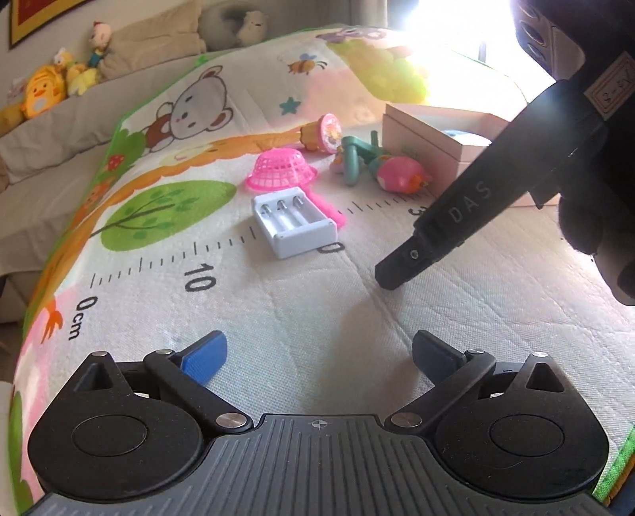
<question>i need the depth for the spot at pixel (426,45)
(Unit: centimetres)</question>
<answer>51.7 centimetres</answer>
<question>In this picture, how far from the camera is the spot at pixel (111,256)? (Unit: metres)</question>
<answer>0.227 metres</answer>
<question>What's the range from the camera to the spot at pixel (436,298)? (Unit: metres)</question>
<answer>0.180 metres</answer>
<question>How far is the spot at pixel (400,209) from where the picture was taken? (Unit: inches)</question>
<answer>10.5 inches</answer>
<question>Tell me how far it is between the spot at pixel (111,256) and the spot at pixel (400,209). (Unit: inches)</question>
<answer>10.9 inches</answer>
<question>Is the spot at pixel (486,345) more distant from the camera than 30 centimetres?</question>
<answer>no</answer>
